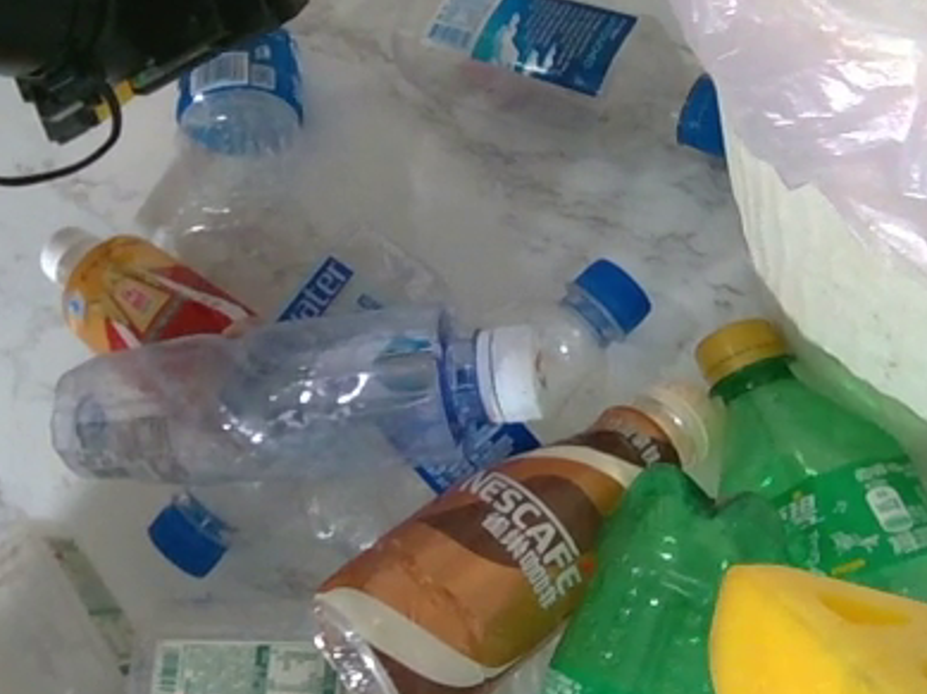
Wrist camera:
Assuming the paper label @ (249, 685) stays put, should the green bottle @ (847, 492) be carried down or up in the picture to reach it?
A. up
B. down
B. down
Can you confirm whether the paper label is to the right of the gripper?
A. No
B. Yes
A. No
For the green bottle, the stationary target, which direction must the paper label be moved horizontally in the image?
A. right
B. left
A. right
